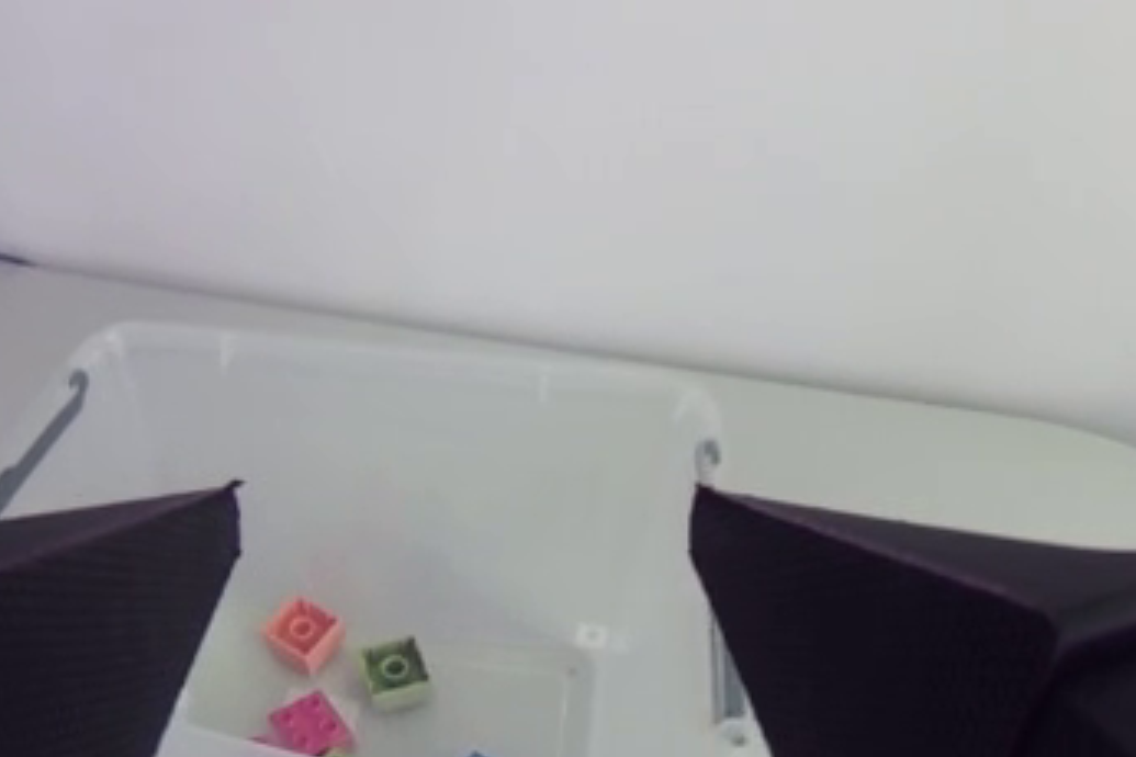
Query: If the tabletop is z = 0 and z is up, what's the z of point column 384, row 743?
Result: Roughly 0.000 m.
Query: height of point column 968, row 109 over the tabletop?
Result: Roughly 0.253 m.
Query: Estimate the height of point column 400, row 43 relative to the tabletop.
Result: Roughly 0.247 m.
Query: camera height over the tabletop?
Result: Roughly 0.365 m.
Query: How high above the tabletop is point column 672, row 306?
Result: Roughly 0.050 m.
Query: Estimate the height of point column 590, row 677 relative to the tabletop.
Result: Roughly 0.000 m.
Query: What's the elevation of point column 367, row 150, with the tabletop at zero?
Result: Roughly 0.157 m.
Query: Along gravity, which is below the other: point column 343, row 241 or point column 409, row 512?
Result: Point column 343, row 241.
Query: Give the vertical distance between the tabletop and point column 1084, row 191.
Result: Roughly 0.213 m.
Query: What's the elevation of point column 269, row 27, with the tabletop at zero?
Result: Roughly 0.259 m.
